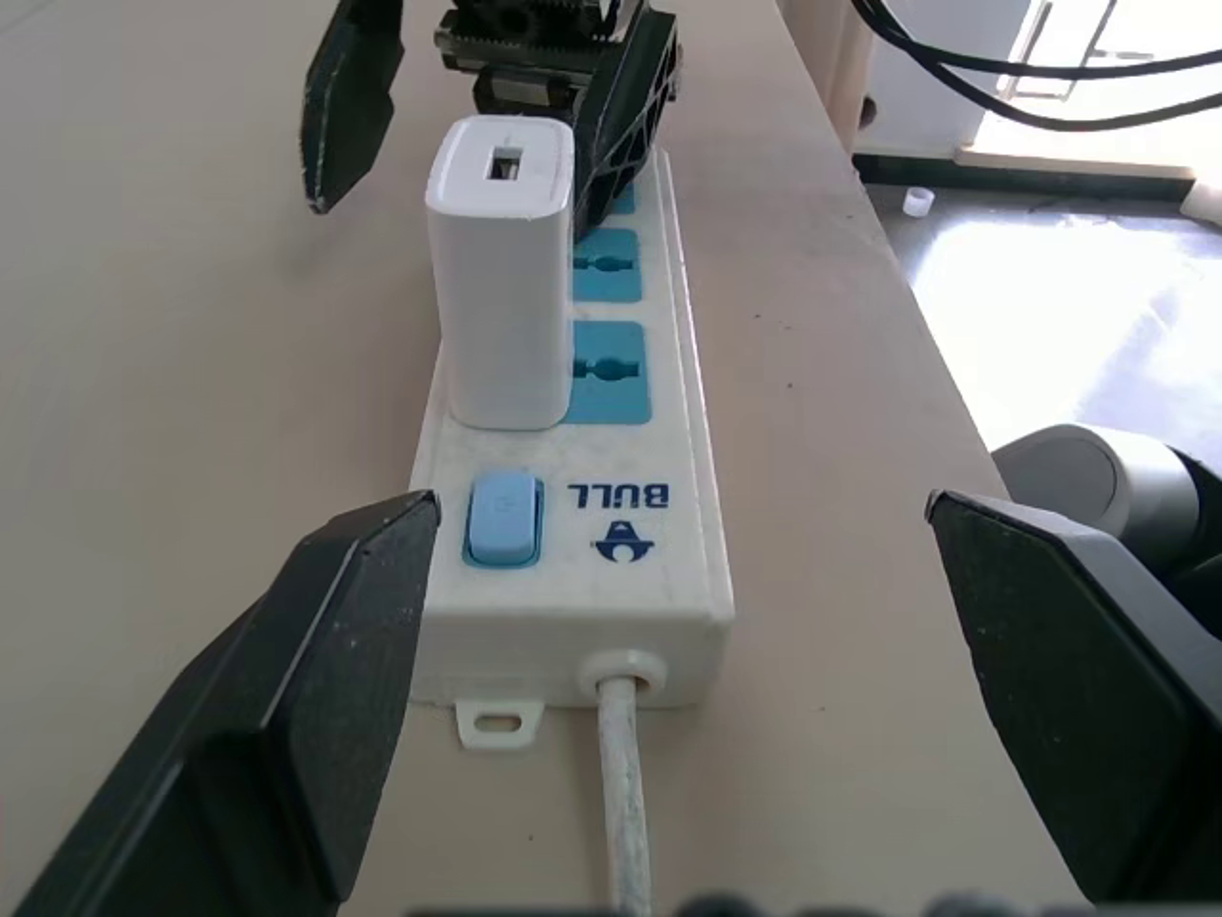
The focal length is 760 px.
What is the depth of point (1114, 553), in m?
0.075
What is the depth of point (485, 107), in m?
0.231
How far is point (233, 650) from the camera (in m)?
0.064
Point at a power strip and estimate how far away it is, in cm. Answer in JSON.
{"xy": [621, 593], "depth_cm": 12.4}
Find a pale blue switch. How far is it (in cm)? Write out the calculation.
Position in the image: (503, 526)
Opposite edges: (468, 519), (539, 519)
Size in the image = 539 - 468 = 71 px
Physical size ~ 1.2 cm
Depth = focal length * physical size / size in the image = 760 * 1.2 / 71 = 12.8 cm
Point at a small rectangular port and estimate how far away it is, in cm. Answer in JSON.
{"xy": [503, 170], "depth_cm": 12.9}
